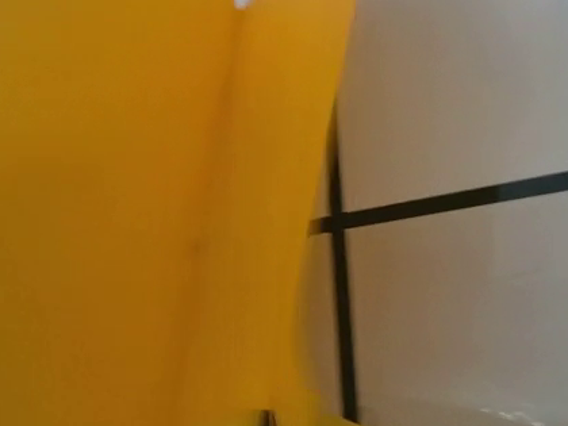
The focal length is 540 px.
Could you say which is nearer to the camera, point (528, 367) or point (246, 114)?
point (528, 367)

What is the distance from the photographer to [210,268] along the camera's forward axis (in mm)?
141

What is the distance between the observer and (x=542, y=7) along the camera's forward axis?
117 millimetres

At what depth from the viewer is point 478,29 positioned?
12.3 cm

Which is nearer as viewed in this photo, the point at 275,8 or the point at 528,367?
the point at 528,367

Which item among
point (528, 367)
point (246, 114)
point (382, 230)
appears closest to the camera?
point (528, 367)

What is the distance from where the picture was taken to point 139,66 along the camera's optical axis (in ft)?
0.413

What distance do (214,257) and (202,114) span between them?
38 mm

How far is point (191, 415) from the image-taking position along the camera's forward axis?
13.2 cm

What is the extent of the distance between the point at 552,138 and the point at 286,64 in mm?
66

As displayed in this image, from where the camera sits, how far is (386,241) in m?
0.120

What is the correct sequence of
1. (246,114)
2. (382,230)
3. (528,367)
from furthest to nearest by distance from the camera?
(246,114), (382,230), (528,367)

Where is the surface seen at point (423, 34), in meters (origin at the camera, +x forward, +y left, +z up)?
(0.129, -0.033, 0.042)

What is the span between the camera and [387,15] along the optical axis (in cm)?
13.5

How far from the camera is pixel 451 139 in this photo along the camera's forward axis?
119 millimetres

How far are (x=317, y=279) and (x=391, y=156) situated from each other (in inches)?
1.31

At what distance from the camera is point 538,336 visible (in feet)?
0.332

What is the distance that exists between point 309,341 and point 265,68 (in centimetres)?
7.2

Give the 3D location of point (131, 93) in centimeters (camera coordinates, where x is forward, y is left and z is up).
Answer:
(12.5, 3.5, 2.7)

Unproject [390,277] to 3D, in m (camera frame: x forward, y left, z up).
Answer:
(0.118, -0.023, -0.014)

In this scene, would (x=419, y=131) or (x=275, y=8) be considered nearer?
(x=419, y=131)

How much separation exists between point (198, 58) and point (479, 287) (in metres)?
0.089

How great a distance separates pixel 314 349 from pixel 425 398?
27 mm
